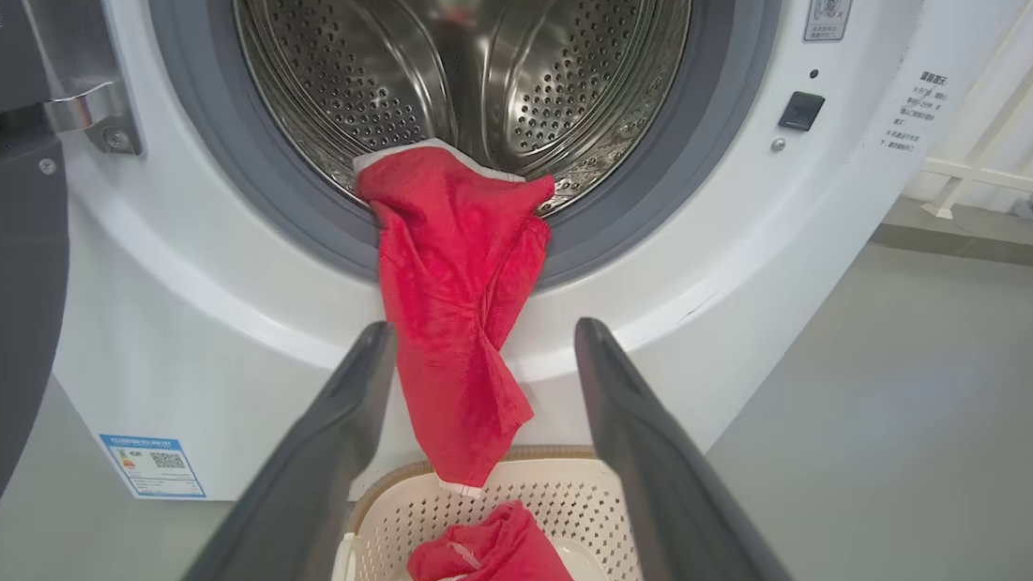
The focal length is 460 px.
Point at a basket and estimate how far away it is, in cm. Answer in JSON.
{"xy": [565, 483], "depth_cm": 43.6}
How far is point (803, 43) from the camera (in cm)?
24.4
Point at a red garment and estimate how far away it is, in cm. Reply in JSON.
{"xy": [465, 235], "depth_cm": 31.4}
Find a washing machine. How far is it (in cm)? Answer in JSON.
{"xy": [160, 73], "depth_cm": 22.8}
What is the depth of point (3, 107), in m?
0.175
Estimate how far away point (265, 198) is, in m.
0.277
